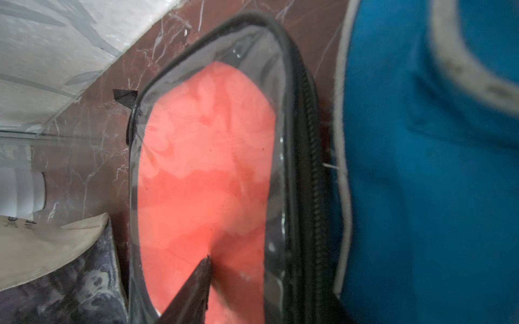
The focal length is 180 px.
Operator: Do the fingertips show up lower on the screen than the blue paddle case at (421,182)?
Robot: yes
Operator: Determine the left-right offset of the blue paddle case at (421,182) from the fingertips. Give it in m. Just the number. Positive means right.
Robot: 0.068
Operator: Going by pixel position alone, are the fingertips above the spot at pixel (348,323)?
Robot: yes
